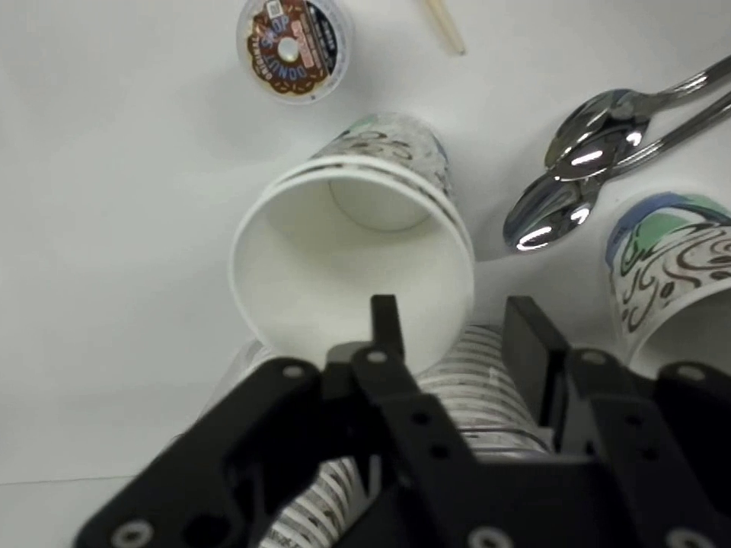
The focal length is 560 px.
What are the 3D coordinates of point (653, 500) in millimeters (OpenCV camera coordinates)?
(39, 31, 77)

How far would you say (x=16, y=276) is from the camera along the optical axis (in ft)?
1.284

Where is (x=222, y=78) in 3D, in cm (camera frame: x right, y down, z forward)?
(-7.6, -10.4, 29.5)

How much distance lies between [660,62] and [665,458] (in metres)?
0.230

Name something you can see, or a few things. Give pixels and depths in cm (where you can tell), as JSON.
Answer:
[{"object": "coffee pod", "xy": [290, 49], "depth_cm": 23.8}, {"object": "inner paper cup", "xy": [350, 266]}]

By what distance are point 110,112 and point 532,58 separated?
0.755 feet

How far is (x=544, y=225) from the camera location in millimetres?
287

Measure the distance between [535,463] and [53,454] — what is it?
0.517 meters

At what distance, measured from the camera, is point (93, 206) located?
13.80 inches

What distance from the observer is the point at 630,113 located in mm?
262

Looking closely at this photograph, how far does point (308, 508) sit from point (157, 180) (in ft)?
0.678

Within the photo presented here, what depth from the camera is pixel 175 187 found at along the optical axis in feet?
1.096

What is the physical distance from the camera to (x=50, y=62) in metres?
0.305

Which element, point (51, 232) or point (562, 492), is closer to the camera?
point (562, 492)

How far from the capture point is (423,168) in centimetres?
21.0

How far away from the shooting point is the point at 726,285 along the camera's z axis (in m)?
0.194

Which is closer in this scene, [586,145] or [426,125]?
[586,145]

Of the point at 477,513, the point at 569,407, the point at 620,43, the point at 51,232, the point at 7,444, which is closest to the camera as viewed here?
the point at 477,513
